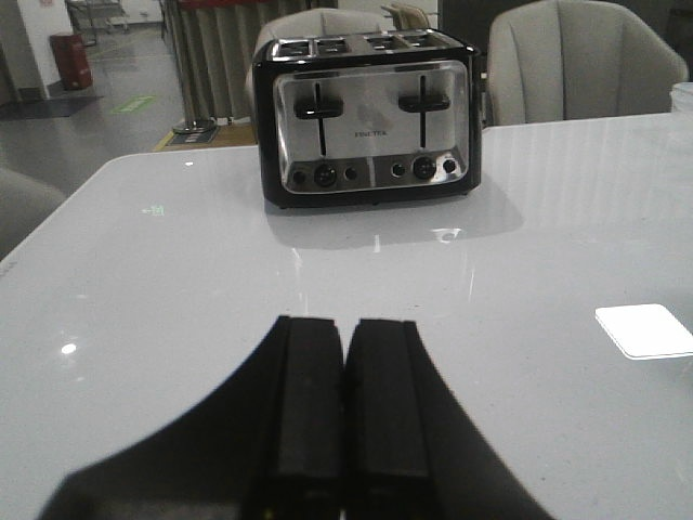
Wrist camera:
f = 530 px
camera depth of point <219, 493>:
6.3 centimetres
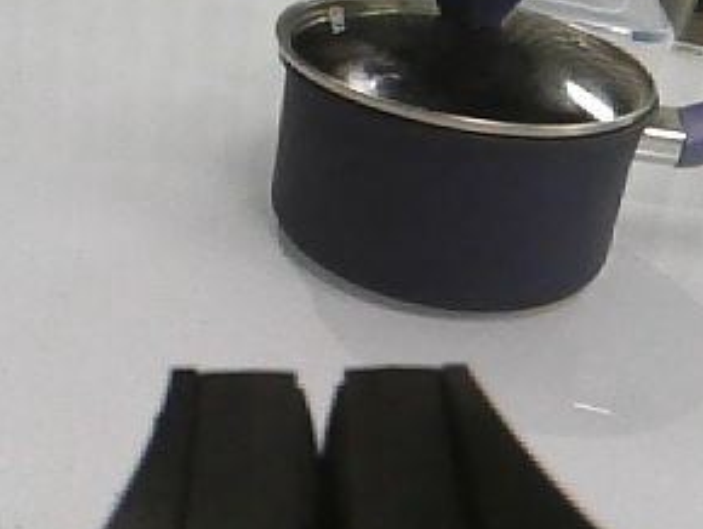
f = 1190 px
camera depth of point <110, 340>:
46.0 centimetres
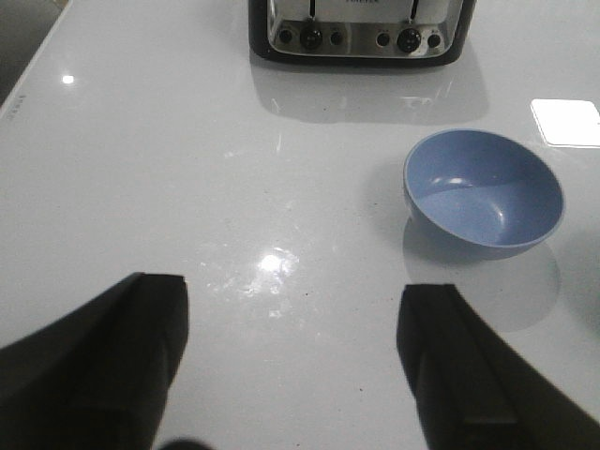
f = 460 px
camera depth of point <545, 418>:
7.0 centimetres
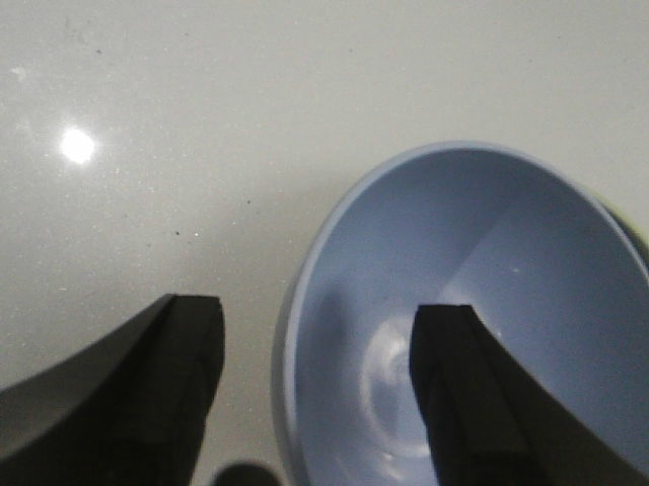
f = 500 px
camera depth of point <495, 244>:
18.8 centimetres
